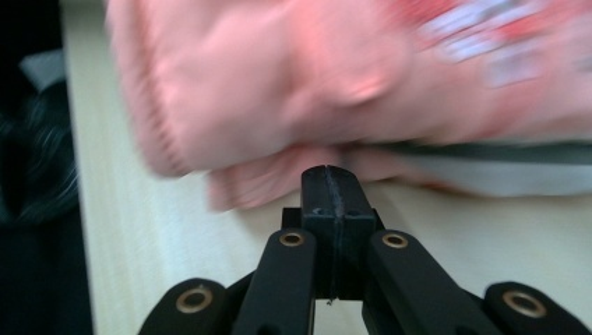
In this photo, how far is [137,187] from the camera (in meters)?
0.168

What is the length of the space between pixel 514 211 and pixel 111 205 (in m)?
0.198

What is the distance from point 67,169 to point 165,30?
10.51 inches

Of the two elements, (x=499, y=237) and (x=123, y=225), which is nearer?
(x=499, y=237)

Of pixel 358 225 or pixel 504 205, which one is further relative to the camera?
pixel 504 205

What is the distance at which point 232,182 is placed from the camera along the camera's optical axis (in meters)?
0.118

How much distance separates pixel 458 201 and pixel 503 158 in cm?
2.3

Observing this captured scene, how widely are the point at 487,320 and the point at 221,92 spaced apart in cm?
8.9

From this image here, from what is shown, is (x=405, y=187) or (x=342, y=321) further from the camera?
(x=405, y=187)

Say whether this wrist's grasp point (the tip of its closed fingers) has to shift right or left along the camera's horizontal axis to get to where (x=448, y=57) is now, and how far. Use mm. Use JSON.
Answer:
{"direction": "right", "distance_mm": 31}

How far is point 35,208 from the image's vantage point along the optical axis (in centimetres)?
26.7

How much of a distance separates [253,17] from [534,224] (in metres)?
0.138

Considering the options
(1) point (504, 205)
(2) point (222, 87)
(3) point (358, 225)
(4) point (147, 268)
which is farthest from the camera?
(4) point (147, 268)

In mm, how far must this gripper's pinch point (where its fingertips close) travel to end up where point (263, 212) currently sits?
45

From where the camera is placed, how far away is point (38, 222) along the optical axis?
10.44 inches

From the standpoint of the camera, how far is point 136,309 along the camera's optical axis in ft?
0.452

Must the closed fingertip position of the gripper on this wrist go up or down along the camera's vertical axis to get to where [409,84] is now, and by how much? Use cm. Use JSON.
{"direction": "up", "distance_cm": 2.8}

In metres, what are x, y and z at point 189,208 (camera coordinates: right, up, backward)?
(-0.055, -0.021, -0.156)

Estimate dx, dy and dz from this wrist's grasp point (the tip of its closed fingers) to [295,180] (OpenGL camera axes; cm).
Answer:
(-0.9, 0.1, -1.0)

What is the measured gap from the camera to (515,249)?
12.4cm

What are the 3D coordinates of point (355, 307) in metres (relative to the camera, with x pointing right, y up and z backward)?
(0.022, -0.051, -0.109)

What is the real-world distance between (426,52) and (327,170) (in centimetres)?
4.5

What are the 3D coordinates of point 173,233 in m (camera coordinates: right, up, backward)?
(-0.061, -0.033, -0.152)

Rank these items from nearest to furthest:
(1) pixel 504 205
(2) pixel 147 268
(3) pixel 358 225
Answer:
1. (3) pixel 358 225
2. (1) pixel 504 205
3. (2) pixel 147 268

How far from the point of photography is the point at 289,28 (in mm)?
76

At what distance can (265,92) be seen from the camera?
3.93 inches

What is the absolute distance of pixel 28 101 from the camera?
30.9cm
